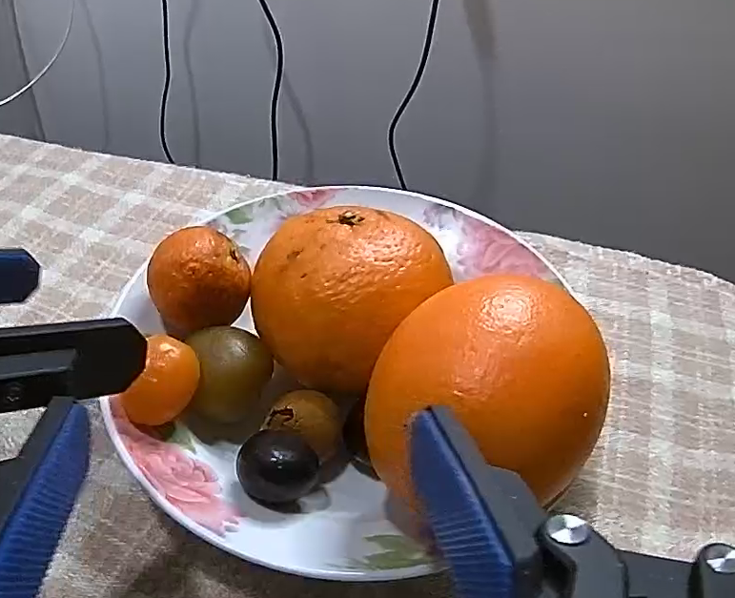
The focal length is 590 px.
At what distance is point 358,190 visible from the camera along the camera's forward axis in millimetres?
264

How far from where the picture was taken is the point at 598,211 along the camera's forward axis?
18.64 inches

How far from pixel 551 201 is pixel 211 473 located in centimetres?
39.6

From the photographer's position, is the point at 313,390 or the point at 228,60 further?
the point at 228,60

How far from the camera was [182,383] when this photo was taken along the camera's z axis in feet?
0.552

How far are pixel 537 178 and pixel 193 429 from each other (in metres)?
0.377

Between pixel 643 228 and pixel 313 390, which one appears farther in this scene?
pixel 643 228

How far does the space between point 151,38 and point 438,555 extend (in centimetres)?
50.2

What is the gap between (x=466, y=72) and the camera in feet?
1.414

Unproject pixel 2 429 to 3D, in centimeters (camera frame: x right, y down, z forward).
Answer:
(-13.7, 5.3, 19.0)

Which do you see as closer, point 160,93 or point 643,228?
point 643,228

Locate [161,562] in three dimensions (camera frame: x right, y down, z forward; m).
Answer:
(-0.061, 0.085, 0.164)

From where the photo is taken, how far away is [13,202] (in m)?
0.295

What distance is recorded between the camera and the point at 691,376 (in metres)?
0.238

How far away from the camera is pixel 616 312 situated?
266mm

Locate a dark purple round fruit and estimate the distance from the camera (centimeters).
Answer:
(276, 467), 15.9 centimeters

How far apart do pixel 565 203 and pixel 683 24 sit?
0.601 ft

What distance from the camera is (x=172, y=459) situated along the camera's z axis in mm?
166
